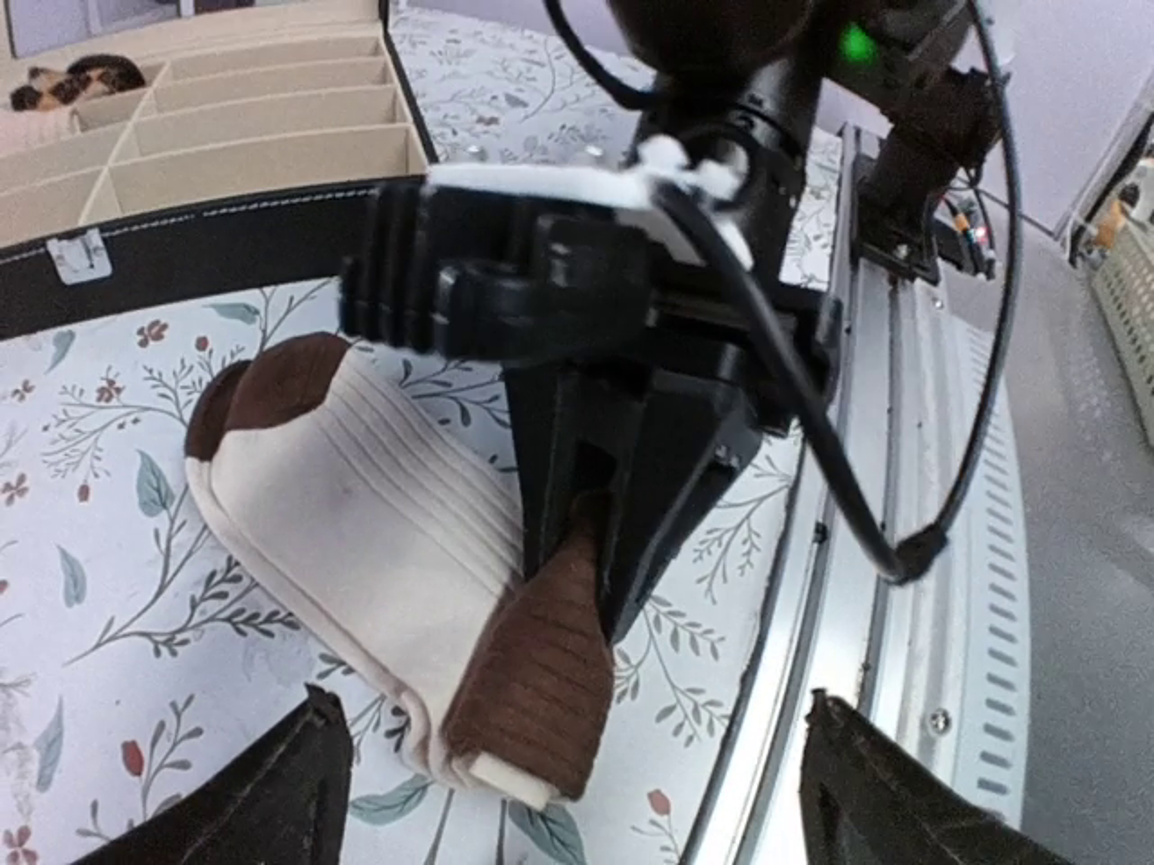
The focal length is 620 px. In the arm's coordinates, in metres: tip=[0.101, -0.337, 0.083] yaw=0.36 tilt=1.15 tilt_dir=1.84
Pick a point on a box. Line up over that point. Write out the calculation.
Box: pixel (226, 175)
Where the gripper would land: (536, 768)
Offset right in the image ≈ -0.170 m
Offset up in the image ≈ 0.244 m
Image right, in the arm's axes = (cos(yaw), sin(yaw)) = (cos(0.36), sin(0.36)) = (0.936, 0.352)
Image up, in the arm's axes = (-sin(yaw), cos(yaw)) = (-0.352, 0.936)
Move = offset right × image right + offset up × image up = -0.170 × (0.936, 0.352) + 0.244 × (-0.352, 0.936) = (-0.245, 0.169) m
New position = tip + move = (0.101, -0.337) + (-0.245, 0.169) = (-0.144, -0.168) m
Distance to move = √((-0.245)² + 0.169²) = 0.298 m
Lined up before moving (within 0.02 m)? 0.298 ≥ 0.02, so no
